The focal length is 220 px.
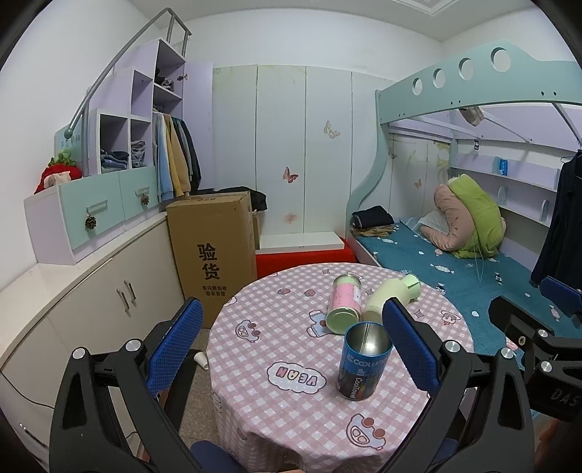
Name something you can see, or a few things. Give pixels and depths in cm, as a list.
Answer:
- pink tin (343, 304): 39.6 cm
- cream bottle (383, 292): 40.9 cm
- cup (365, 357): 22.4 cm
- round table (276, 418): 23.6 cm

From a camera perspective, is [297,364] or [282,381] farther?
[297,364]

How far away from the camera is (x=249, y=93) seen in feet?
4.964

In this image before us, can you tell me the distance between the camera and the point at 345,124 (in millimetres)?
1655

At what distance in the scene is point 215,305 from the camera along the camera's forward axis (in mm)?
1287

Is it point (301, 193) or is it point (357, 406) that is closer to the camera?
point (357, 406)

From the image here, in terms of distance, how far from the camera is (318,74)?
1.491 meters

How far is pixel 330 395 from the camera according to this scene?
0.273 m

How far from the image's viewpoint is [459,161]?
65.23 inches

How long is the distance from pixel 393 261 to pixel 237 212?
958 mm

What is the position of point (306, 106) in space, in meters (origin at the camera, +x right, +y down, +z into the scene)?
(0.127, -1.050, 1.586)

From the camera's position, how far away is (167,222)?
1.124 meters

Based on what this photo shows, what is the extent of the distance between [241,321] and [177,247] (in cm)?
88.9

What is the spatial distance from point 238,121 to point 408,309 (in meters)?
1.714

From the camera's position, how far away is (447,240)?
1.329 meters

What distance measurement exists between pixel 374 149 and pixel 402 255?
0.956m

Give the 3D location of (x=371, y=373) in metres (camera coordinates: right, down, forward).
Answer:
(0.101, 0.171, 0.232)

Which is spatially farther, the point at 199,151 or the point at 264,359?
the point at 199,151
